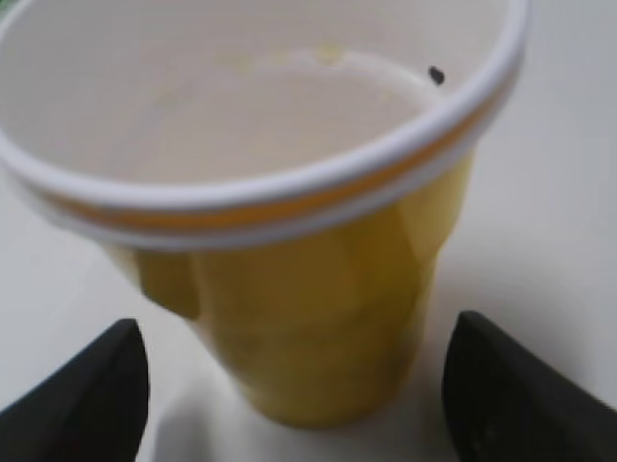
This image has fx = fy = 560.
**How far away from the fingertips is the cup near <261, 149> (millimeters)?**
47

